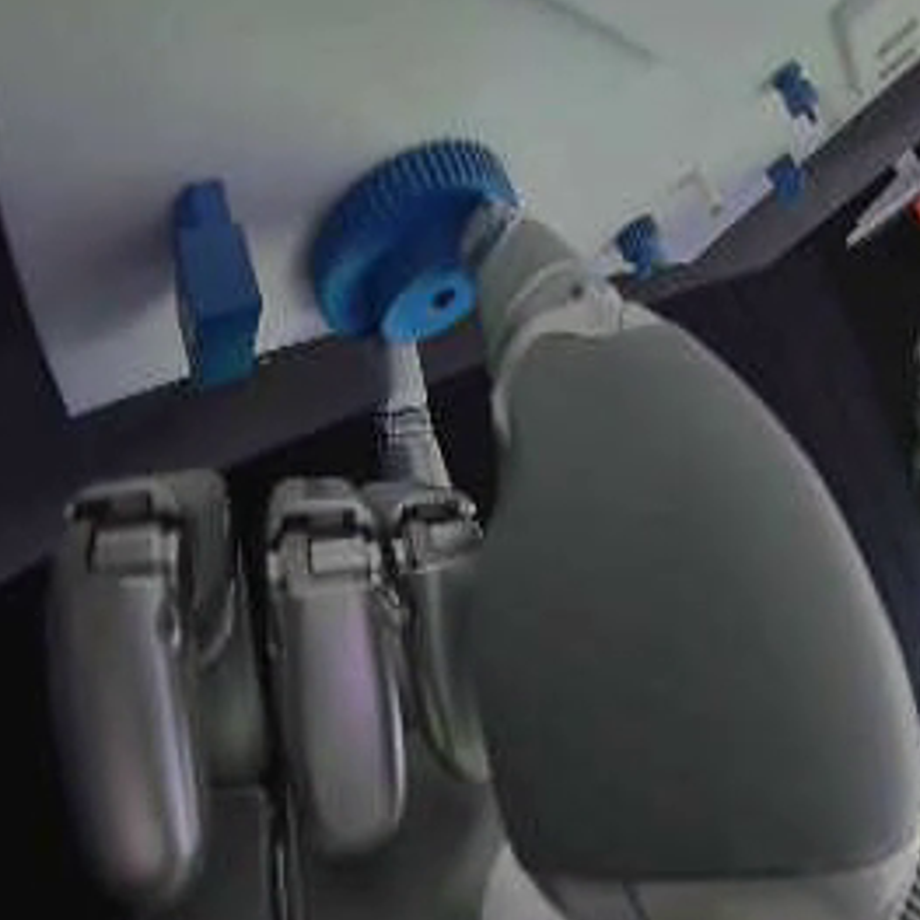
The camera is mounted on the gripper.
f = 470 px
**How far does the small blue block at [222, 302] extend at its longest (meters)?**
Approximately 0.032 meters.

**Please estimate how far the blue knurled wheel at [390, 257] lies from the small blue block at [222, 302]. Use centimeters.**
Approximately 4.8 centimeters.

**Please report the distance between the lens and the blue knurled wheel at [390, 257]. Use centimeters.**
I'd say 11.1 centimeters.

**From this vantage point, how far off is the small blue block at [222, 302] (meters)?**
0.070 meters or so.

